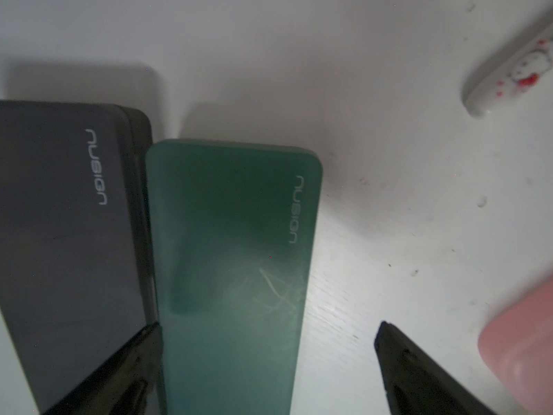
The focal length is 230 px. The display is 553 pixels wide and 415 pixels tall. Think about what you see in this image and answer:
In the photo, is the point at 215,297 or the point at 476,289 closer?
the point at 215,297

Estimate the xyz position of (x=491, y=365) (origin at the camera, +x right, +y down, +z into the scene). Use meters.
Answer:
(0.131, 0.090, 0.147)

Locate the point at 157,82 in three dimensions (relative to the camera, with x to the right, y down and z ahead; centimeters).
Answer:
(-5.2, -5.1, 9.9)

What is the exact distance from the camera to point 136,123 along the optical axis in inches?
3.63

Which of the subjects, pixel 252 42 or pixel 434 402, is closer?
pixel 434 402

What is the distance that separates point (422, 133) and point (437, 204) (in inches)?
1.40

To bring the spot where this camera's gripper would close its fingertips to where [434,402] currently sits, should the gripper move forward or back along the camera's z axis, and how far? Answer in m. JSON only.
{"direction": "back", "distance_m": 0.028}

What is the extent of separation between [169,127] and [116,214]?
0.140ft

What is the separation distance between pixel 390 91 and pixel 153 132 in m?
0.109

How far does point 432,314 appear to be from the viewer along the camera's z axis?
14.4 cm

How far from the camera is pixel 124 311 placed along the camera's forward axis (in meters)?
0.105

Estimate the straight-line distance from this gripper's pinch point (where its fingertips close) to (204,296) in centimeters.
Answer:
3.3

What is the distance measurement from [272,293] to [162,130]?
0.086 m

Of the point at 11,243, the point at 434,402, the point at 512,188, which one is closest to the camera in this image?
the point at 434,402

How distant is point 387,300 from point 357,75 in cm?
11.6

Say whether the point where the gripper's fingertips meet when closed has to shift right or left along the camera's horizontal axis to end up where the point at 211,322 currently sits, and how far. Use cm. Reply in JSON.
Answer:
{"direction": "left", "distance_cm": 2.8}

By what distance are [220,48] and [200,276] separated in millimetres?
91

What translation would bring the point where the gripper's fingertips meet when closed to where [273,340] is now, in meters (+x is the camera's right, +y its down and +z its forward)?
(0.001, 0.012, 0.018)

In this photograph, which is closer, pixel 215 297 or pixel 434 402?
pixel 434 402

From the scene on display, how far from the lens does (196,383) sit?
121 mm

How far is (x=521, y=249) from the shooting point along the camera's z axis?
0.131 m

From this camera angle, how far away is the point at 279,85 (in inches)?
4.00

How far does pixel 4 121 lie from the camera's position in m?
0.079

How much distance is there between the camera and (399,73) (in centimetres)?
10.1

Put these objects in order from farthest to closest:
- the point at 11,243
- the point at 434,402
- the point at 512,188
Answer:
1. the point at 512,188
2. the point at 11,243
3. the point at 434,402

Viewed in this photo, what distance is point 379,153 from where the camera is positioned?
112mm

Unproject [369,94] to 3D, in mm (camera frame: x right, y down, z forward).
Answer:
(41, -47, 104)
